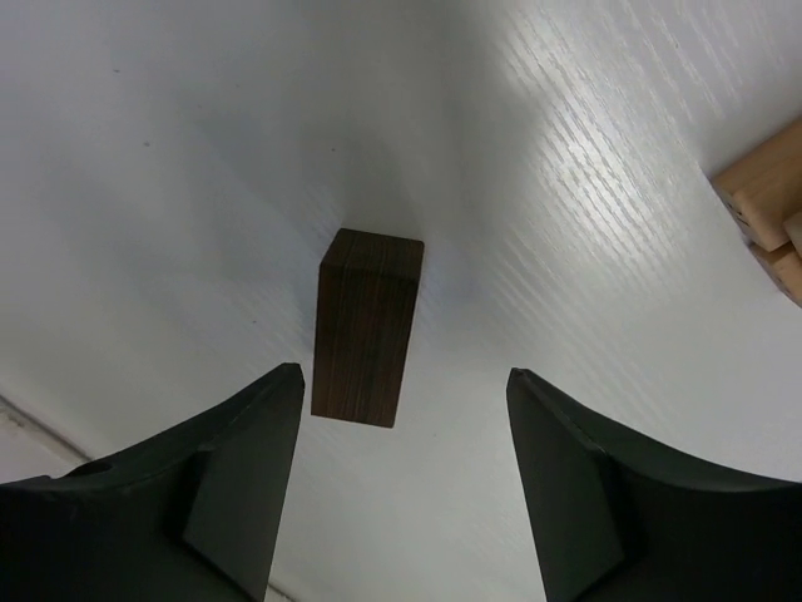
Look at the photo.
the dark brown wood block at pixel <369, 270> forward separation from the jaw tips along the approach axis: 0.021 m
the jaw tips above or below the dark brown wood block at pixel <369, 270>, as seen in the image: below
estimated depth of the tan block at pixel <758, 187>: 0.139 m
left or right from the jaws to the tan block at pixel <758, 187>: right
